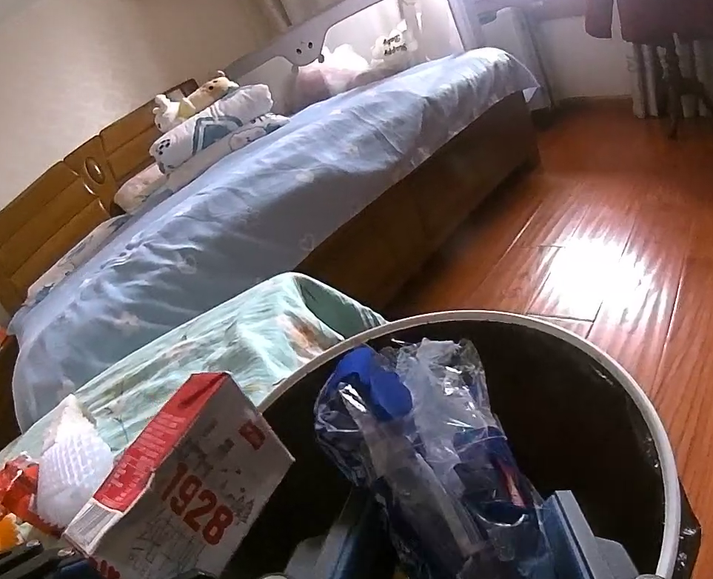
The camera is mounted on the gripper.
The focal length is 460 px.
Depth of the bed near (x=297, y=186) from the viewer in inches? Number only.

36.3

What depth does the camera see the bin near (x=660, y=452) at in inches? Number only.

4.5

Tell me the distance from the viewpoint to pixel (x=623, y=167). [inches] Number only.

56.8

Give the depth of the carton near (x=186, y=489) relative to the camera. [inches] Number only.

5.2

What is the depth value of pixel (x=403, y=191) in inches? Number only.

45.7

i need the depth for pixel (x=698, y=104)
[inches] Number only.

62.5

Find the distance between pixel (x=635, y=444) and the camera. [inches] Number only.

5.2

